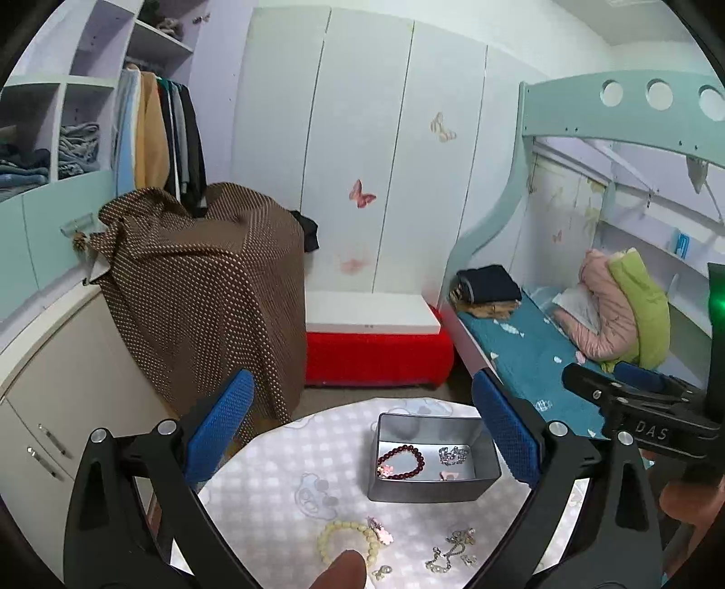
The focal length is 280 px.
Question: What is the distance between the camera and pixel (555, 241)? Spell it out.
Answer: Fifty-five inches.

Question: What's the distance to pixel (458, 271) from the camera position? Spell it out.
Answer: Fifty-three inches.

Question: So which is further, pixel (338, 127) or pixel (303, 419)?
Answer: Pixel (338, 127).

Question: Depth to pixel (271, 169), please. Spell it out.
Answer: Forty-four inches.

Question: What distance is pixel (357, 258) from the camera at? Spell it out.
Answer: Fifty-four inches.

